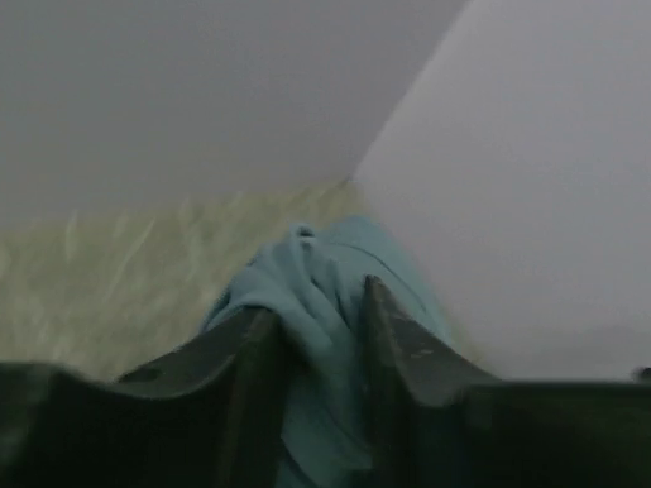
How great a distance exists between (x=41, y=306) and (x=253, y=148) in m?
0.336

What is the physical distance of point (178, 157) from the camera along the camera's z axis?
64.1 centimetres

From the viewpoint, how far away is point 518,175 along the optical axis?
71.9 centimetres

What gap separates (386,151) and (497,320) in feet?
1.134

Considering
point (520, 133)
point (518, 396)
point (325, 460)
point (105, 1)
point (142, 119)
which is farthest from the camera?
point (520, 133)

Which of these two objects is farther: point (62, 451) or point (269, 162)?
point (269, 162)

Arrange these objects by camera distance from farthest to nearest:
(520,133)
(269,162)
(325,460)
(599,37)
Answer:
(269,162)
(520,133)
(599,37)
(325,460)

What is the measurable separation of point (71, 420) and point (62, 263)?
0.642 meters

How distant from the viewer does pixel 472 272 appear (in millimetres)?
802

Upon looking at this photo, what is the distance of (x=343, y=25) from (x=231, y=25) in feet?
0.560

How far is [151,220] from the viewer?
2.288 feet

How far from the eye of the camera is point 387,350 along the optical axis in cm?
9.0

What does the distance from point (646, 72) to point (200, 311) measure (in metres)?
0.641

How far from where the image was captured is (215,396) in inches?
3.09

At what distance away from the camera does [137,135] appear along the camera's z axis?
57.3 centimetres

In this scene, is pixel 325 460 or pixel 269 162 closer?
pixel 325 460

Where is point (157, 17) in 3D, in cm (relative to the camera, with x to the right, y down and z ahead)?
(-16.3, -22.0, 47.6)

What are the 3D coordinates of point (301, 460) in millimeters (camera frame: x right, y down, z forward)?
(-6, 55, 128)

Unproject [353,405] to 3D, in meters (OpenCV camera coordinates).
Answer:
(0.007, 0.040, 0.125)

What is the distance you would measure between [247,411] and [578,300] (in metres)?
0.707

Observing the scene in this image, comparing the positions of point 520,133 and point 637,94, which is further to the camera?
point 520,133

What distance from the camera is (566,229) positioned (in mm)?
687

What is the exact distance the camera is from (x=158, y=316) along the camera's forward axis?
624 mm
